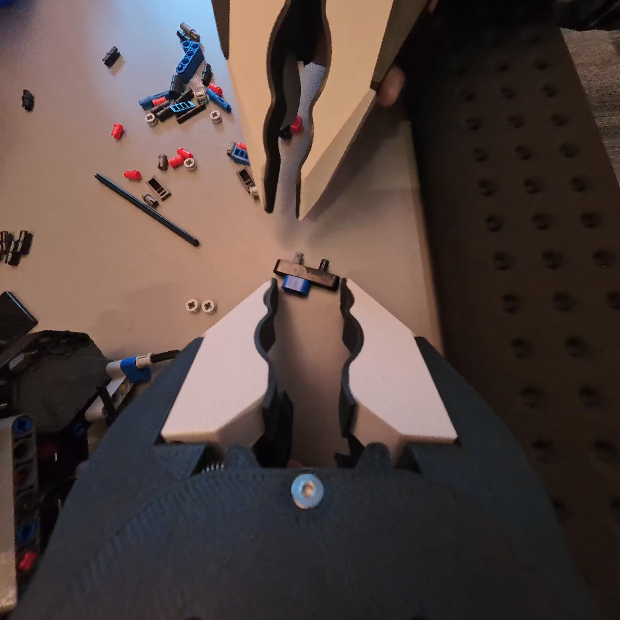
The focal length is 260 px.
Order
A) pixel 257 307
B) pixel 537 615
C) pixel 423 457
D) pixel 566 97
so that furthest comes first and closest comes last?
pixel 566 97 → pixel 257 307 → pixel 423 457 → pixel 537 615

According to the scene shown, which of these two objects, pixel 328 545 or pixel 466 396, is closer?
pixel 328 545

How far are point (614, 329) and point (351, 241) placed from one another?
0.134 m

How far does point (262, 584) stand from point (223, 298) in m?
0.139

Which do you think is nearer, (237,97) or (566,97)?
(237,97)

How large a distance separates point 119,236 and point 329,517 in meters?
0.204

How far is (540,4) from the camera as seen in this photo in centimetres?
17.3

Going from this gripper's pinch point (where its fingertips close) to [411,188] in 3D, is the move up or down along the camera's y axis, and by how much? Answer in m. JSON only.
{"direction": "up", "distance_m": 0.064}

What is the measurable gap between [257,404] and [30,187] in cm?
25.4

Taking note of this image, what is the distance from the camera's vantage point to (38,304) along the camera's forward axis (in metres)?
0.167

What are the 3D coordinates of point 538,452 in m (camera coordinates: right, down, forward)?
(0.098, 0.062, 0.112)

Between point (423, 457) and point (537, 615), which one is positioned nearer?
point (537, 615)

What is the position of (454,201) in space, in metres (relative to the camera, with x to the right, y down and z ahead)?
(0.082, -0.061, 0.147)

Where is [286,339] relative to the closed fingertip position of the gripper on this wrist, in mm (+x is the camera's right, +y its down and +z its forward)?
(-14, 33, 0)

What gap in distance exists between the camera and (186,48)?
0.204m

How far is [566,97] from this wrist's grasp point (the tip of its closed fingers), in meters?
0.189

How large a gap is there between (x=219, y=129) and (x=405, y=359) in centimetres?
20.8

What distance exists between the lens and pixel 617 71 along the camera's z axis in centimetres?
105.3

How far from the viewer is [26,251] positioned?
176mm

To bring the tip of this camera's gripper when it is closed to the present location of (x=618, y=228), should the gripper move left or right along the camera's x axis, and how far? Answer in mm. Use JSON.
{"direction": "right", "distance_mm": 158}

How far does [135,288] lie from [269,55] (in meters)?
0.144

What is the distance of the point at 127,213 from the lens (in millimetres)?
180

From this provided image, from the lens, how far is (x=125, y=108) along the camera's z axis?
0.203 m

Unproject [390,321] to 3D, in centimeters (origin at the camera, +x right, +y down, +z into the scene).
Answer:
(3.1, 0.4, 10.1)

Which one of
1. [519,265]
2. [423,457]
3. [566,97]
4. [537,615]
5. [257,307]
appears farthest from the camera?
[566,97]

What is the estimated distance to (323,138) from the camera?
116 mm

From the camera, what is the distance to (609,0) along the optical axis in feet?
0.578
